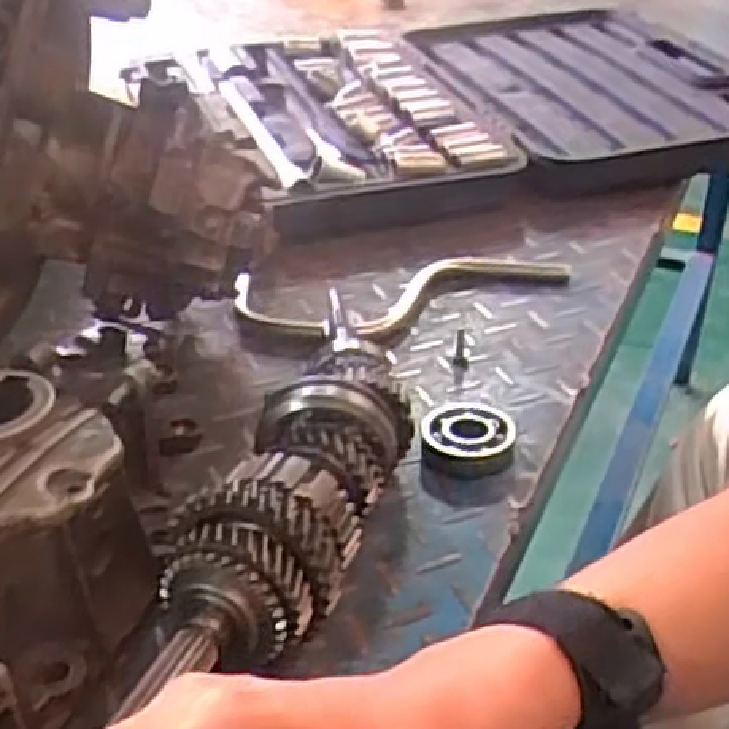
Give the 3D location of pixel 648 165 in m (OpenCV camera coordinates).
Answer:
(0.235, -0.163, 0.923)

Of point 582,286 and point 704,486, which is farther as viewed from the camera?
point 582,286

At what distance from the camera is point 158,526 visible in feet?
1.735

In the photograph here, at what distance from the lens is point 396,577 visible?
0.521 m

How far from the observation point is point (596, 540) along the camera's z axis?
1290 mm

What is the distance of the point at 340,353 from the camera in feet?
1.956

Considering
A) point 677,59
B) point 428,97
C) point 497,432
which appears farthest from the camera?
point 677,59

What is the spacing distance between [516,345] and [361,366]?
175mm

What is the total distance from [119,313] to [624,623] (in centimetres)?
43.3

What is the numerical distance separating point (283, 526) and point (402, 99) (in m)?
0.647

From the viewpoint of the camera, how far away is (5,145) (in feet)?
1.826

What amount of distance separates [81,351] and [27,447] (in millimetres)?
248

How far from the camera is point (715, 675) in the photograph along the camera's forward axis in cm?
43.3

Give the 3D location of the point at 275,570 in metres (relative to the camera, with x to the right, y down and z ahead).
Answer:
(-0.036, 0.084, 0.438)

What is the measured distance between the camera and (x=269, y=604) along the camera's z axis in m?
0.435

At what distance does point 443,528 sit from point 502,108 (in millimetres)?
577

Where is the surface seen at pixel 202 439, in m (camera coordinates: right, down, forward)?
(-0.092, 0.043, 0.618)

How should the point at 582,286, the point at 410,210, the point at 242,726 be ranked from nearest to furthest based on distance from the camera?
the point at 242,726
the point at 582,286
the point at 410,210

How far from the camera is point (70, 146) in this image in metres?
0.690

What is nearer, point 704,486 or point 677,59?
point 704,486

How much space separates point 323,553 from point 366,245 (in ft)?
1.457

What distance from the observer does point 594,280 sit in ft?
2.620

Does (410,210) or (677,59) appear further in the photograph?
(677,59)
